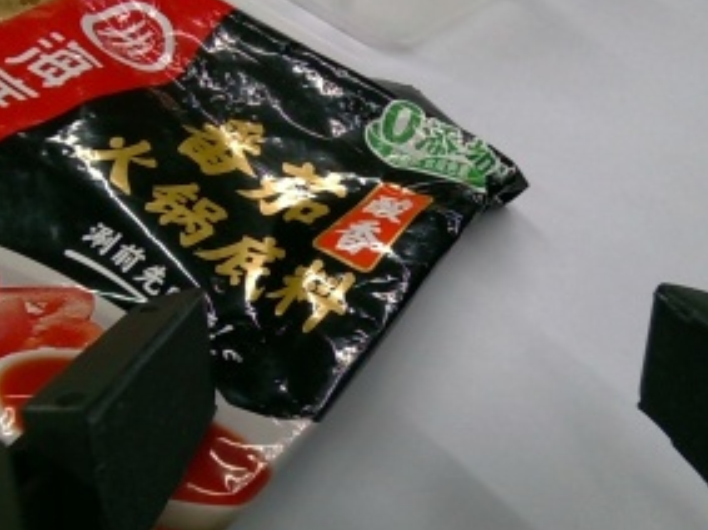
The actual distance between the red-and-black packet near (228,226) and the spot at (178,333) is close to six centimetres.
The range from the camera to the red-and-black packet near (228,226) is fourteen centimetres.
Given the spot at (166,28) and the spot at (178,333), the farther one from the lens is the spot at (166,28).
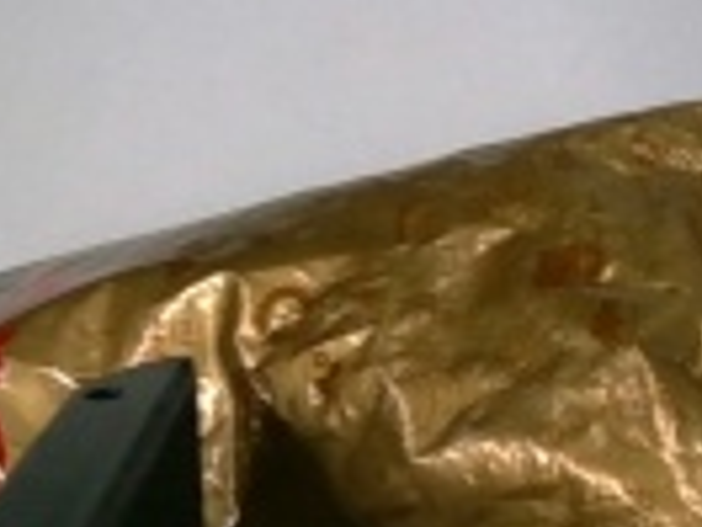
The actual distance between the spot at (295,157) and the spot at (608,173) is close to six centimetres.
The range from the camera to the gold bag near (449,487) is nine centimetres.
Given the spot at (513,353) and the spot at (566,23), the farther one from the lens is the spot at (566,23).
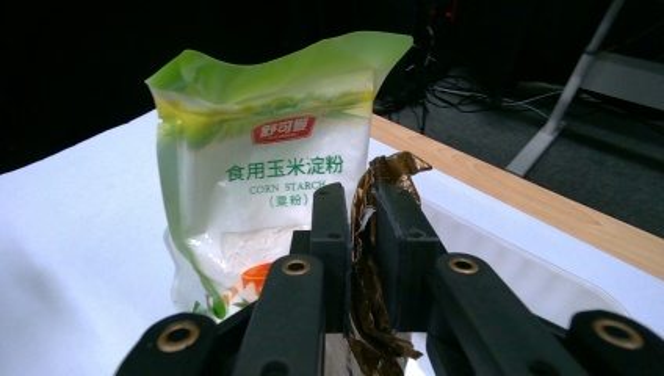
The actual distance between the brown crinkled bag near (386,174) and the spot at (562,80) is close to two hundred one centimetres.
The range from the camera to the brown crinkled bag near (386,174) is eleven centimetres.
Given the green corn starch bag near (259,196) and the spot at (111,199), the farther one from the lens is the spot at (111,199).
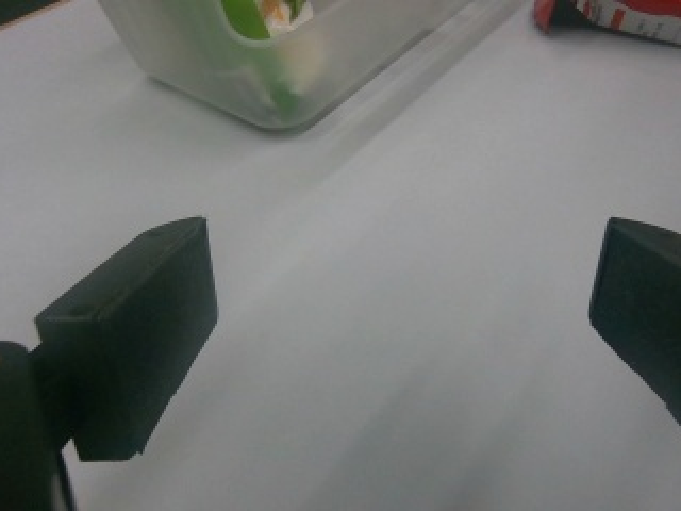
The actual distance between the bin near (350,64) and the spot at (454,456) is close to eighteen centimetres.
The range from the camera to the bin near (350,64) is twenty-three centimetres.
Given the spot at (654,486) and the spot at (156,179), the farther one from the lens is the spot at (156,179).
